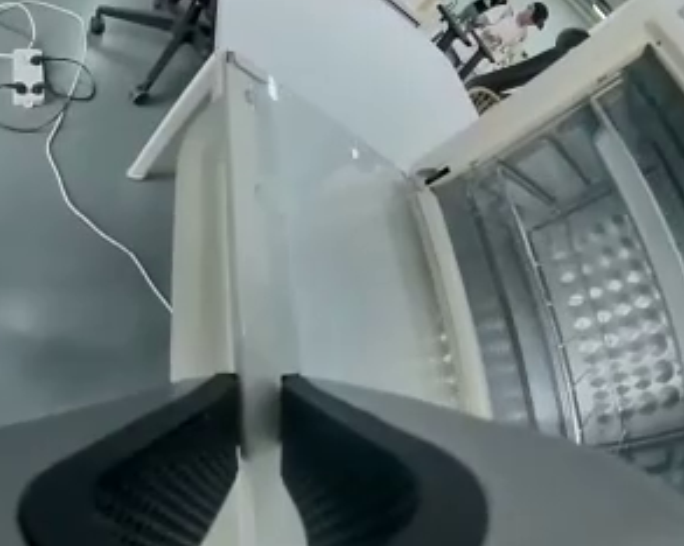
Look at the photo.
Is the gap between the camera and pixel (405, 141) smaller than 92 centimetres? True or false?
True
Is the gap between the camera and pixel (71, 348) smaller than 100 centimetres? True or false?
True
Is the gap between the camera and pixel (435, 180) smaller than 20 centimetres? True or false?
False
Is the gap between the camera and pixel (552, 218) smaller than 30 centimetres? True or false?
False
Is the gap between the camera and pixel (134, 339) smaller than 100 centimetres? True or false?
True
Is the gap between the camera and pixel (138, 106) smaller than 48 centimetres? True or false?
False
